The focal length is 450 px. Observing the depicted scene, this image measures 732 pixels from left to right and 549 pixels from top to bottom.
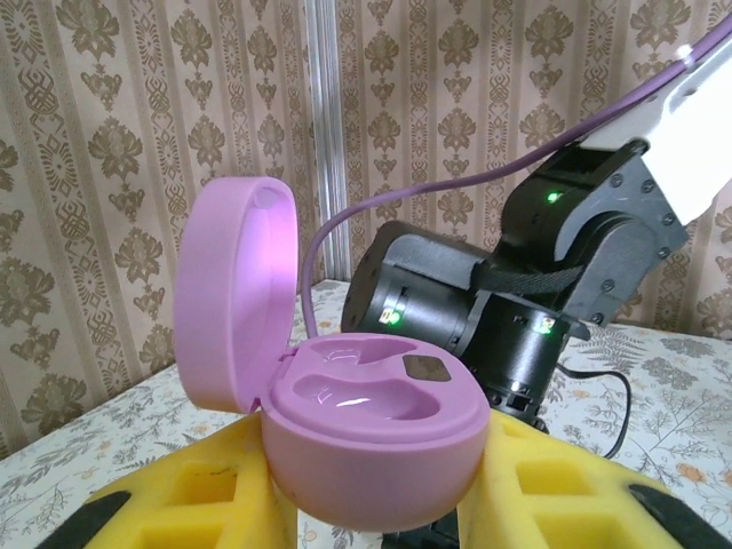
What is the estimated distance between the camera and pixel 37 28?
1.481 feet

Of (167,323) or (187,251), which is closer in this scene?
(187,251)

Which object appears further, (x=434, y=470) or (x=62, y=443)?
(x=62, y=443)

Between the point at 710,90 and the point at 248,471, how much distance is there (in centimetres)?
26.0

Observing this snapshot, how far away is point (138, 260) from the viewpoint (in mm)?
579

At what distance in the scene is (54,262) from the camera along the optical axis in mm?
490

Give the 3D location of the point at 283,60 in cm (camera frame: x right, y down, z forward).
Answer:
(-15.1, -37.3, 76.9)

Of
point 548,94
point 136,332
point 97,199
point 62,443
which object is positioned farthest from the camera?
point 548,94

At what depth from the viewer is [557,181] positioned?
24.0cm

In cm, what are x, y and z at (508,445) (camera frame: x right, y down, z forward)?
(2.2, 2.8, 7.2)

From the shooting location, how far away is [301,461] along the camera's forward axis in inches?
2.51

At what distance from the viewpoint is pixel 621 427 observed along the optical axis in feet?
1.503

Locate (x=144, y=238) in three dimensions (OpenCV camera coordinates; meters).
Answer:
(-0.297, -0.048, 0.584)

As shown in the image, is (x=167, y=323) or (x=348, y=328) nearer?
(x=348, y=328)

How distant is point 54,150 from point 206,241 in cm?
54.0

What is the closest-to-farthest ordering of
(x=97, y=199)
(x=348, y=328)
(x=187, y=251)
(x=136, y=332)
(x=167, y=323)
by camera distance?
1. (x=187, y=251)
2. (x=348, y=328)
3. (x=97, y=199)
4. (x=136, y=332)
5. (x=167, y=323)

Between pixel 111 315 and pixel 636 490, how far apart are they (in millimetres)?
611

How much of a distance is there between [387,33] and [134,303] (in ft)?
1.987

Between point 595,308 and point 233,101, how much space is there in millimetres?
636

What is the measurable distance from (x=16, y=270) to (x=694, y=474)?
689 millimetres

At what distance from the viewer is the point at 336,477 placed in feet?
0.203

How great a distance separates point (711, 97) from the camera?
212 millimetres

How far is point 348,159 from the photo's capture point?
0.894 metres
